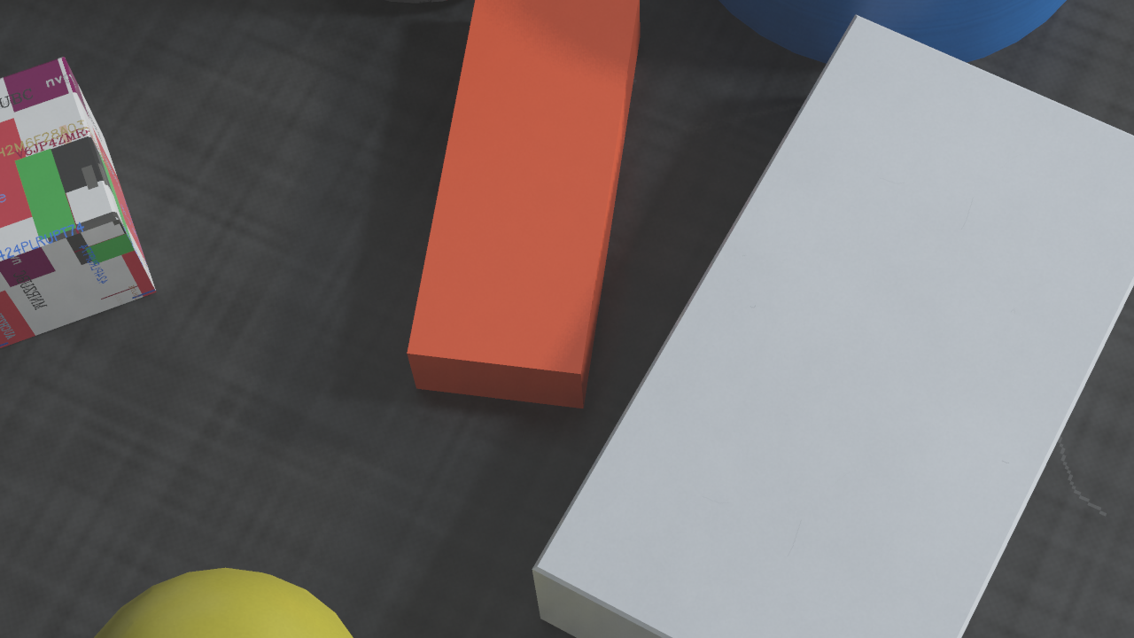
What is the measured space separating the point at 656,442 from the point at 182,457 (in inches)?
4.58

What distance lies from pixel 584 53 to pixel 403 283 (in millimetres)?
70

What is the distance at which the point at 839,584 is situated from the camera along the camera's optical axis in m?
0.413

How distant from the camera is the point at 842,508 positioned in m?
0.420

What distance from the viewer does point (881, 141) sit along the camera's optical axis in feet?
1.494

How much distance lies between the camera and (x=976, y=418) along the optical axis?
0.427 metres

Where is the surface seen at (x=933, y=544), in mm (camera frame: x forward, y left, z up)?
(416, -75, -46)

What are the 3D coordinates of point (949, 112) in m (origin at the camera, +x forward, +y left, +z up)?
(0.458, -0.086, 0.047)

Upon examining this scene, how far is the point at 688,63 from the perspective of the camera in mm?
509

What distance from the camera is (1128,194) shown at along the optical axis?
448 mm

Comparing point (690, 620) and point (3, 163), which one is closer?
point (690, 620)

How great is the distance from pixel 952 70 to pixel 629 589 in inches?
5.63

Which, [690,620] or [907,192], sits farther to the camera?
[907,192]

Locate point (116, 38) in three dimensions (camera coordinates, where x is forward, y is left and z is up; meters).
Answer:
(0.519, 0.115, 0.072)

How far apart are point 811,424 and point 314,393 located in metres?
0.121

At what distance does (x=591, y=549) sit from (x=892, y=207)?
103mm

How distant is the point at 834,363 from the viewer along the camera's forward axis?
433 millimetres

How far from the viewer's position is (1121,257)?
441 mm

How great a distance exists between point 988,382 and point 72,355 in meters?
0.213

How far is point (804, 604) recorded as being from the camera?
41.1 centimetres
